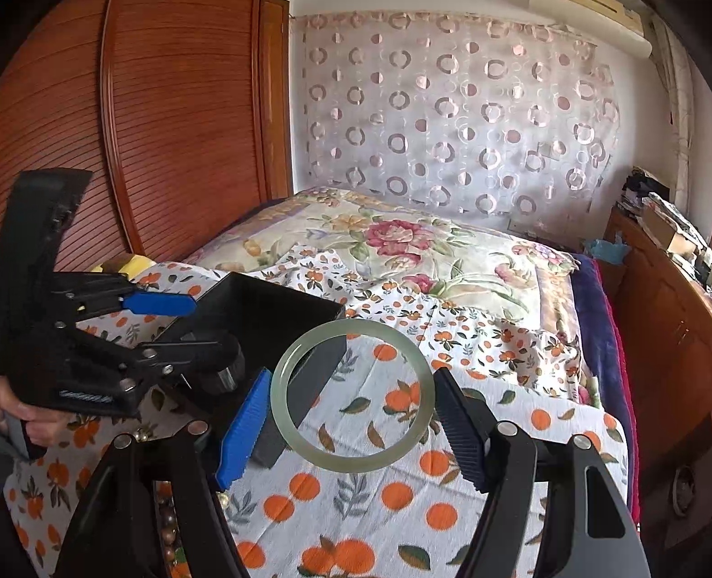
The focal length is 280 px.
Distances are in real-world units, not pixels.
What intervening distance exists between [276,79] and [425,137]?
1.191 metres

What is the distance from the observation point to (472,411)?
0.259 ft

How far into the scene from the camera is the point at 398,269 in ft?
2.855

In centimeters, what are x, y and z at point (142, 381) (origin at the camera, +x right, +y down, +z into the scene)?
(-9.9, 4.2, 9.6)

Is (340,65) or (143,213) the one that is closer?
(143,213)

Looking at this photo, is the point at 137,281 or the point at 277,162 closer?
the point at 137,281

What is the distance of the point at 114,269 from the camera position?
1.516 feet

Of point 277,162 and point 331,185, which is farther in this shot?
point 331,185

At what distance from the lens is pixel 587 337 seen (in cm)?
61.0

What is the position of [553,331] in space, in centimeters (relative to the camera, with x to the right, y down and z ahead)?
(55.7, 11.3, 63.7)

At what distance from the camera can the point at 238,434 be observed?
73 mm

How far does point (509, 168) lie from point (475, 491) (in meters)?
1.900

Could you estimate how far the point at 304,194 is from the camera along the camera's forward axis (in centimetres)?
133.3

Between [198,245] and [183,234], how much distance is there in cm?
9.3

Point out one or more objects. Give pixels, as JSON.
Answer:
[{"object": "jade bangle", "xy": [351, 394]}]

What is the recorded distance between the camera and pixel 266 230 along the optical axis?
0.978m

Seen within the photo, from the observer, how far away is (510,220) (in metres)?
1.701

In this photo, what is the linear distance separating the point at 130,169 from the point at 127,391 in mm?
922
